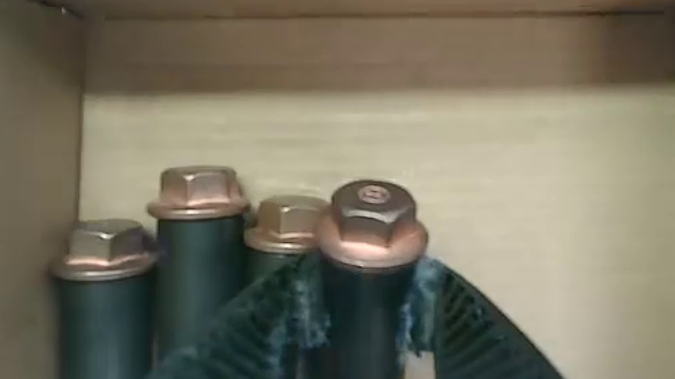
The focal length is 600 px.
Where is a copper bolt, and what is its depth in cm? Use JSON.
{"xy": [194, 191], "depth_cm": 12.5}
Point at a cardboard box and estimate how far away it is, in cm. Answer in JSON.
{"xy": [589, 106], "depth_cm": 14.4}
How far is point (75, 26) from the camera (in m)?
0.136
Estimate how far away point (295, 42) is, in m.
0.142
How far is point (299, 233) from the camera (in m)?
0.126
